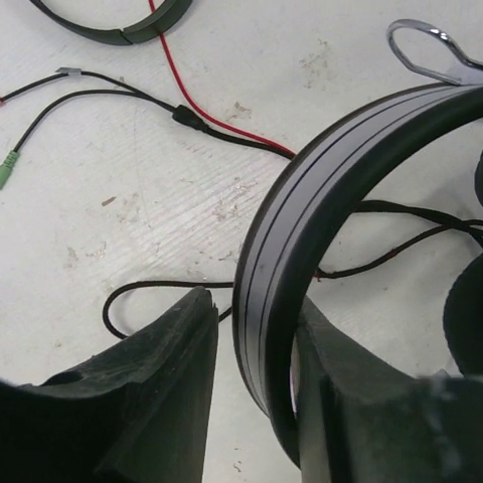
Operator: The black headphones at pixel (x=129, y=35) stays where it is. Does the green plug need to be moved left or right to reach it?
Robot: right
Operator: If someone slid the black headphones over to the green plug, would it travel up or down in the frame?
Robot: down
